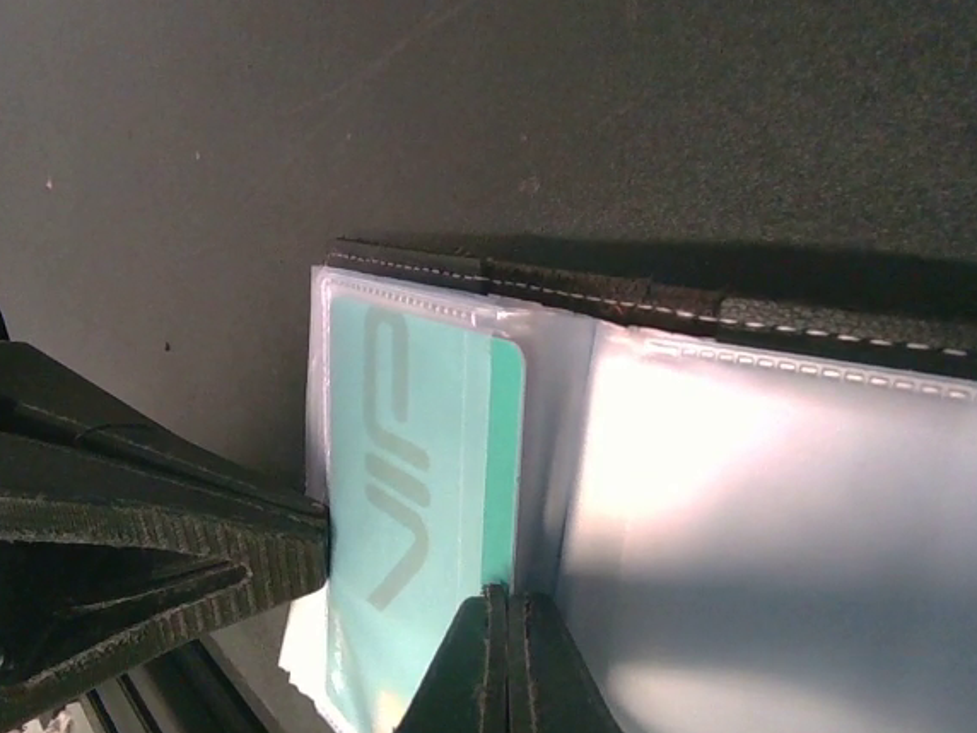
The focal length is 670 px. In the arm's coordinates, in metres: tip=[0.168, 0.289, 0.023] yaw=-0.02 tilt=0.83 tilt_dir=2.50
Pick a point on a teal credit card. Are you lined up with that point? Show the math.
Teal credit card: at (427, 392)
Where the gripper would land if lowered vertically: (575, 603)
Gap right in the picture: about -0.018 m
Gap up in the picture: about 0.034 m
Picture right, in the arm's axes = (cos(yaw), sin(yaw)) = (cos(-0.02), sin(-0.02)) = (1.000, -0.020)
Picture up, in the arm's axes = (-sin(yaw), cos(yaw)) = (0.020, 1.000)
Move = gap right * picture right + gap up * picture up = -0.018 * (1.000, -0.020) + 0.034 * (0.020, 1.000) = (-0.017, 0.034) m
Target = tip + move = (0.168, 0.289) + (-0.017, 0.034) = (0.151, 0.323) m
Length of the move = sqrt((-0.017)^2 + 0.034^2) = 0.038 m
Lined up (within 0.02 m)? 0.038 >= 0.02, so no
